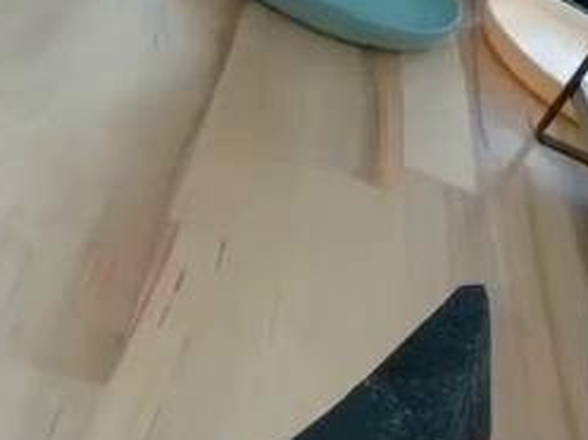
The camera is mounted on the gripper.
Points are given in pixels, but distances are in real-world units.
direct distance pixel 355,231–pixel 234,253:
6 centimeters
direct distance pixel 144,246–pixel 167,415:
6 centimeters
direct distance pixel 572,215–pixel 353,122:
13 centimeters
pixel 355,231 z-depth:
32 centimeters
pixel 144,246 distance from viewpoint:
27 centimeters
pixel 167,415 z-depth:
23 centimeters
